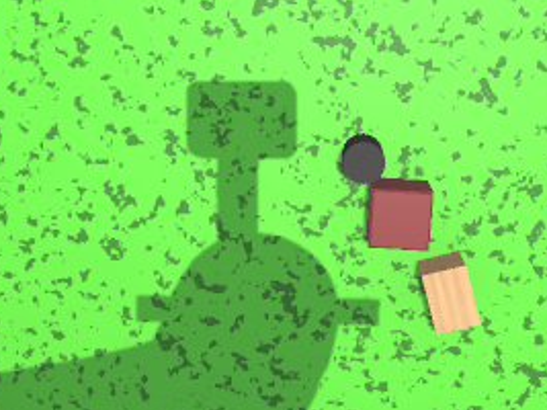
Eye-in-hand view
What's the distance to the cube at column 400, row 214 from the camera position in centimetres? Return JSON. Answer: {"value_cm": 36.6}
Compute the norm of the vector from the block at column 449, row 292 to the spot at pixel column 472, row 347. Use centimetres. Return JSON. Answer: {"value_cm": 4.9}
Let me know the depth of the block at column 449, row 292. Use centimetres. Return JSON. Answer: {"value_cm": 37.9}
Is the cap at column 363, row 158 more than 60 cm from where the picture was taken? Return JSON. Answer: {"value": false}
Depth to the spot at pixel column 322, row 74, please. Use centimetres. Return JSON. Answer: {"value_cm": 38.2}
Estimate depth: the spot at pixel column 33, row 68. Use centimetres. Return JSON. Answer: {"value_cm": 39.4}
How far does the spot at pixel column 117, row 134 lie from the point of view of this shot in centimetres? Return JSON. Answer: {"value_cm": 39.9}
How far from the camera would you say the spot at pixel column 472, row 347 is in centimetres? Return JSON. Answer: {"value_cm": 41.0}
